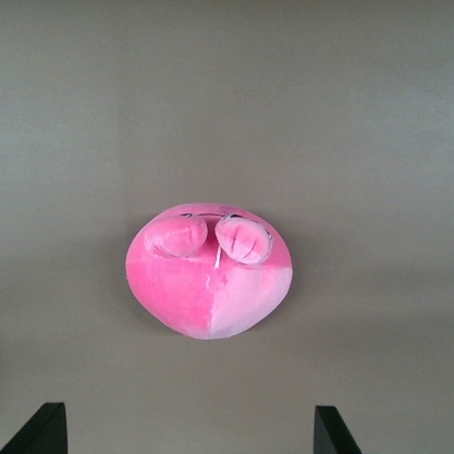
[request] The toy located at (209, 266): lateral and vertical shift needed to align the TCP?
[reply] 1 millimetre right, then 28 millimetres up
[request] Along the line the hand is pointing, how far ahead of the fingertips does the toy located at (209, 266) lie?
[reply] 246 millimetres
